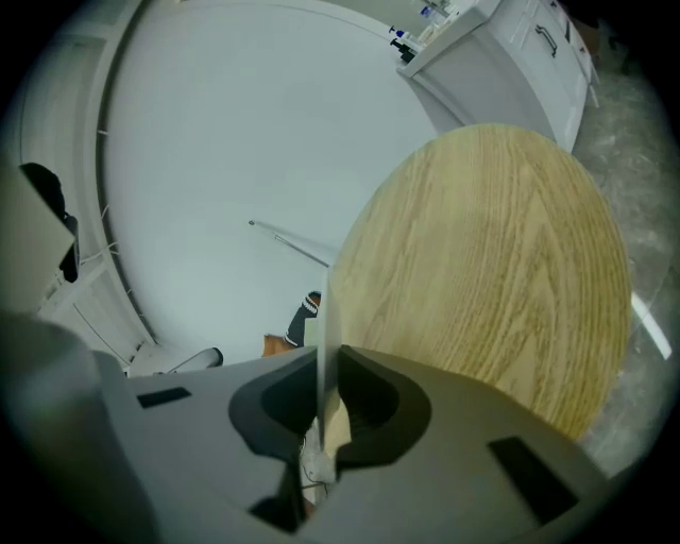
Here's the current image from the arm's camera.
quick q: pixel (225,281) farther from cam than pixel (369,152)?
Yes.

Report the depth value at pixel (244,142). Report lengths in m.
0.570 metres.

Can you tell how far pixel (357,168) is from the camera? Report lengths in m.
0.672 metres.

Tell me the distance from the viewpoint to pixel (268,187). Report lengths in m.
0.706 metres.

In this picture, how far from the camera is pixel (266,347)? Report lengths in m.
1.400 metres.

